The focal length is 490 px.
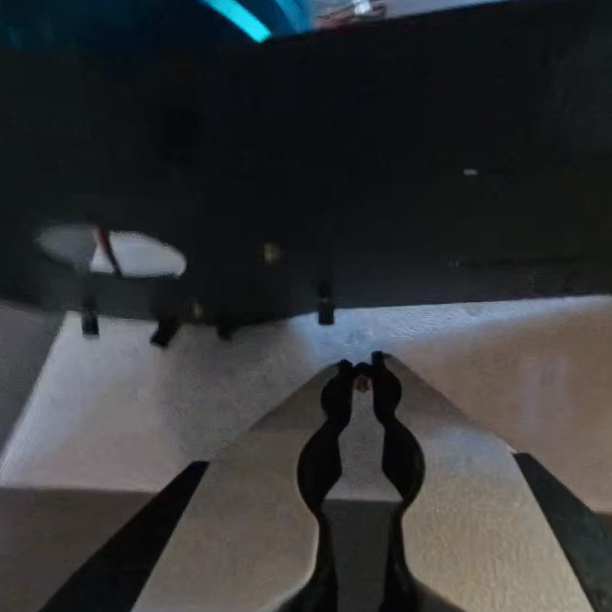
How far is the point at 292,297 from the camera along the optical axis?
0.18 metres

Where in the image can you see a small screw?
(361, 382)

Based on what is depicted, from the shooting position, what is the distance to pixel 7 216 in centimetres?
13.8

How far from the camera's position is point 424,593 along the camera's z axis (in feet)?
0.20

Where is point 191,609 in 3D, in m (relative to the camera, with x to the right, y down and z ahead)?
(-0.016, 0.042, 0.063)

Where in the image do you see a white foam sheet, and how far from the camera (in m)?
(605, 409), 0.152 m

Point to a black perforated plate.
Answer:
(414,174)

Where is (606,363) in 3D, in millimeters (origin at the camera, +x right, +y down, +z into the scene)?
(106, 21, 162)

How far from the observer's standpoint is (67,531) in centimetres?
19.5

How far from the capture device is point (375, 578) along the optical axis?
5.68 inches

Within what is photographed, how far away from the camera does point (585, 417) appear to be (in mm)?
153

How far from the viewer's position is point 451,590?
0.06m

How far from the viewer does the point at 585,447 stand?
0.481 feet
